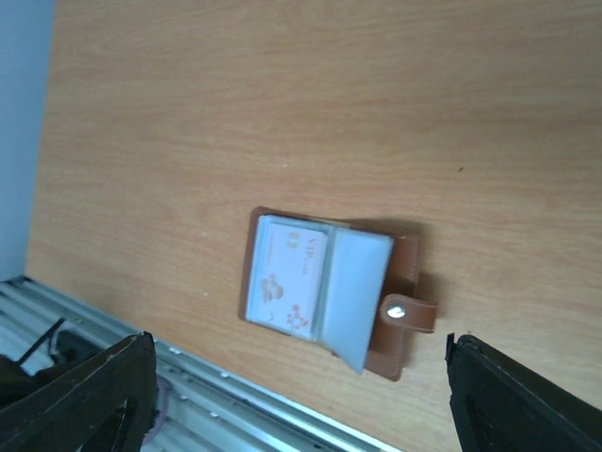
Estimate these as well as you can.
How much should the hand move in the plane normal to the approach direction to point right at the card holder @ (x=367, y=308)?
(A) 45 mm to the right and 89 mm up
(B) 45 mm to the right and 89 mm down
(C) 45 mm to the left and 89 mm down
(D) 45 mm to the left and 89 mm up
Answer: (B) 45 mm to the right and 89 mm down
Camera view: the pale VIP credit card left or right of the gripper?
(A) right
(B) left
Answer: (B) left
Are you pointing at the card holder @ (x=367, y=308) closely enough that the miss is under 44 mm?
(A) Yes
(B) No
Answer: (B) No
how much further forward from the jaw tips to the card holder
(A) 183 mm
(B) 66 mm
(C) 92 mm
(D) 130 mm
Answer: (D) 130 mm
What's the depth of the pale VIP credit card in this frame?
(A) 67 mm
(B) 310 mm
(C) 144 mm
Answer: (B) 310 mm
